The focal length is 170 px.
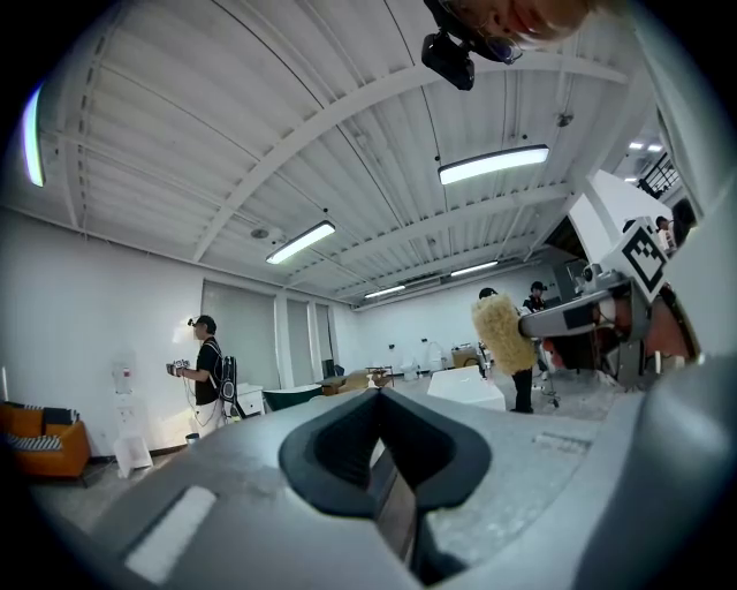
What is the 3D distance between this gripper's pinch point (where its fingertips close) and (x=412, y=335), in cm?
481.7

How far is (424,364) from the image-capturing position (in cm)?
456.6

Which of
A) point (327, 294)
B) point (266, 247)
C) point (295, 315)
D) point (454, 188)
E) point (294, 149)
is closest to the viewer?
point (294, 149)

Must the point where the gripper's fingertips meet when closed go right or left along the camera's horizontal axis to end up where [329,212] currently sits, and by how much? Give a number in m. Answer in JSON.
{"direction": "left", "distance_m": 0.545}

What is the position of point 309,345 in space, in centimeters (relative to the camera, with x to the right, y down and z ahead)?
(-155.6, 108.8, 399.7)

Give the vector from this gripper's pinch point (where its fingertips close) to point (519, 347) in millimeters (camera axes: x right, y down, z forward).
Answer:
(151, -2, 44)

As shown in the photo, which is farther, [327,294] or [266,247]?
[327,294]

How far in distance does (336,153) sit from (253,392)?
10.010ft

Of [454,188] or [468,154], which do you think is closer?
[468,154]

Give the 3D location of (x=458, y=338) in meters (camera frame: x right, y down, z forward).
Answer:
(2.291, 1.021, 4.351)

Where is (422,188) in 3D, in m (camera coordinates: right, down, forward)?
(0.565, -1.307, 1.788)

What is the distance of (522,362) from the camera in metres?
0.152

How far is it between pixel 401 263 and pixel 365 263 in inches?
32.52

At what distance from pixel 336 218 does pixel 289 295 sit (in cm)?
234.7

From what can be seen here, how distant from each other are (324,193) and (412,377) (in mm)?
4691

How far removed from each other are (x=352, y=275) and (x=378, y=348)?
2.276 metres

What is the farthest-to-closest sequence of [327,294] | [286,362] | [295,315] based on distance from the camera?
[327,294], [295,315], [286,362]

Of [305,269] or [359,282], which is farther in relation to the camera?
[359,282]

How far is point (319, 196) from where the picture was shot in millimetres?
1698

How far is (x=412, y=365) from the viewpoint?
4.609 m

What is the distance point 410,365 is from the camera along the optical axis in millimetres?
4599

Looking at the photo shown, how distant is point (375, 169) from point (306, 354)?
151.27 inches

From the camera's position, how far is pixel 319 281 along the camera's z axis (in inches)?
158.27

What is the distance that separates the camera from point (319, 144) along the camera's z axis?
1.130m

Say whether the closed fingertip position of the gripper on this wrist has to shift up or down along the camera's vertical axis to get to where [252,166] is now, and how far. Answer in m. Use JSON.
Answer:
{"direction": "up", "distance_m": 1.241}

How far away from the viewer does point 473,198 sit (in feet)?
6.482

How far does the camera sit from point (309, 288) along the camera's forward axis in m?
4.013
